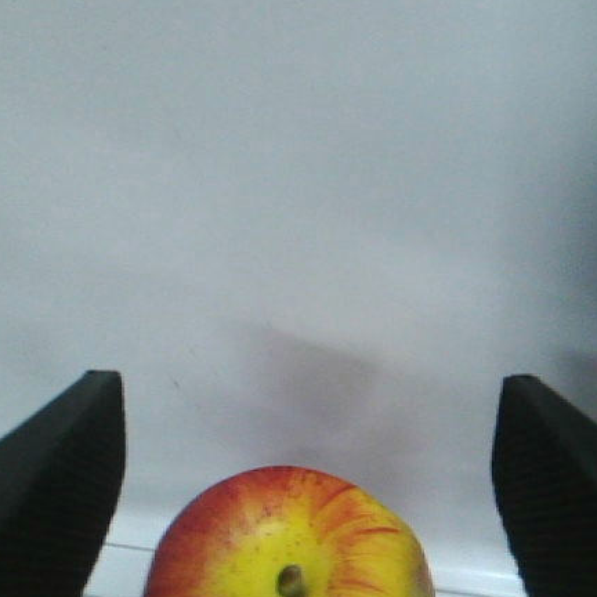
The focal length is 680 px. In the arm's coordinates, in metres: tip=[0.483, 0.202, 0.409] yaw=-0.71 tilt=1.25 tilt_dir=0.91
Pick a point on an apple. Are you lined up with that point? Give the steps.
Apple: at (288, 550)
Going straight down, the gripper lands at: (346, 586)
Gap right in the image ≈ -0.013 m
Gap up in the image ≈ 0.010 m
Image right, in the arm's axes = (cos(yaw), sin(yaw)) = (cos(-0.71), sin(-0.71)) = (0.758, -0.652)
Image up, in the arm's axes = (-sin(yaw), cos(yaw)) = (0.652, 0.758)
Move = gap right × image right + gap up × image up = -0.013 × (0.758, -0.652) + 0.010 × (0.652, 0.758) = (-0.003, 0.016) m
New position = tip + move = (0.483, 0.202) + (-0.003, 0.016) = (0.480, 0.218) m
Distance to move = √((-0.003)² + 0.016²) = 0.016 m
Lined up (within 0.02 m)? 0.016 < 0.02, so yes
